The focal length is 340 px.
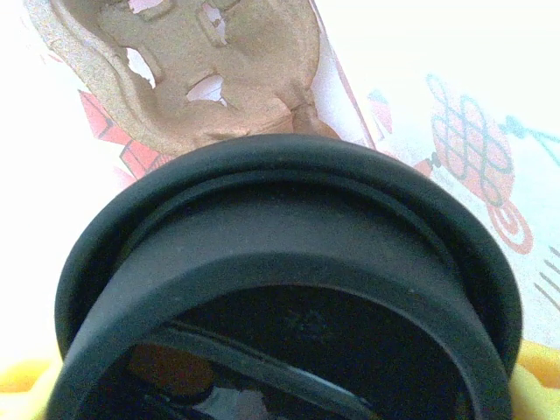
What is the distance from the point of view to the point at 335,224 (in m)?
0.066

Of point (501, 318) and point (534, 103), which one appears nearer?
point (501, 318)

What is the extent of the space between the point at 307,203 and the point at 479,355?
0.043 meters

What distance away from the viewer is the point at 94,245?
0.247 feet

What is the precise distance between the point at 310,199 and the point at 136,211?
0.123 feet

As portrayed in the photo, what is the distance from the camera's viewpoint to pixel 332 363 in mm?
78

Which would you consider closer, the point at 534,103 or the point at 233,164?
the point at 233,164

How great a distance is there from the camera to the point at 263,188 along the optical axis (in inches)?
2.90

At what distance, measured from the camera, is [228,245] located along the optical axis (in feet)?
0.201

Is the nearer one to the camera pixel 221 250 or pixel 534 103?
pixel 221 250

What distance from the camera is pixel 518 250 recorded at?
230 millimetres

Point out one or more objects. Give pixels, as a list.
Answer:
- brown cardboard cup carrier (219, 70)

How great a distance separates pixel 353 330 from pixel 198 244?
0.127 ft

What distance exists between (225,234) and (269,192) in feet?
0.047

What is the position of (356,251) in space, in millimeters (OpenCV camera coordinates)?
(14, 7, 60)

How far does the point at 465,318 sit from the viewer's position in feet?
0.202

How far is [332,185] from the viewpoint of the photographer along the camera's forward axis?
73mm

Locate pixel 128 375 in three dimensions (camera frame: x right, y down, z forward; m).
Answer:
(-0.035, 0.039, 0.081)
